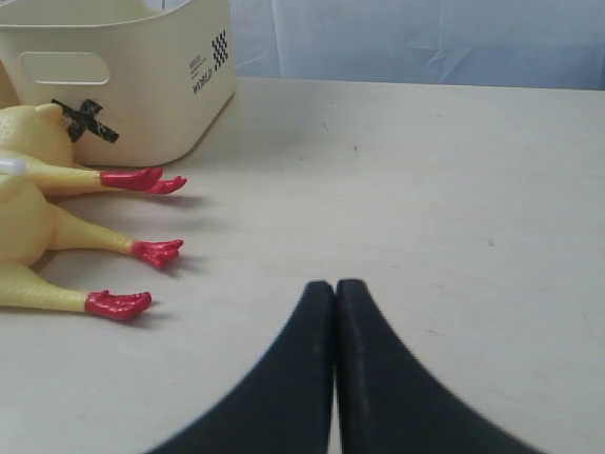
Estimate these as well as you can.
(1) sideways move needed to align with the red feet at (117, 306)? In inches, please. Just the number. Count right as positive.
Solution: -5.6
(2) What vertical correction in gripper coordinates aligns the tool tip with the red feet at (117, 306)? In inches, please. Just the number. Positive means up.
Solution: -4.8
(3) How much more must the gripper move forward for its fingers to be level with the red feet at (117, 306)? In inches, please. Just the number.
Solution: 7.5
